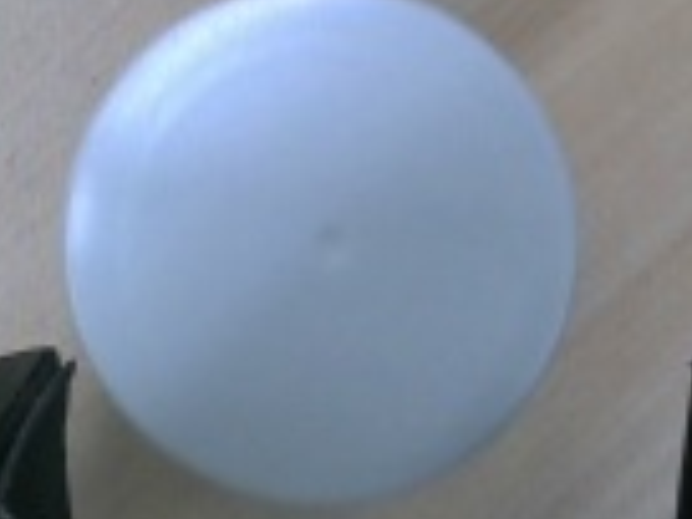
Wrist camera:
3D distance between the point at (653, 379) and the white cap at (328, 236): 0.080 m
estimated depth of the white cap at (328, 236): 0.084 m
3D dist the point at (58, 262) to the point at (379, 99): 0.063 m
far object the point at (379, 99) vs the point at (653, 379): The point at (653, 379)
camera-to-point at (58, 262) distance: 0.134 m
the point at (155, 358) depth from viewpoint: 0.082 m
the point at (536, 262) camera range: 0.087 m
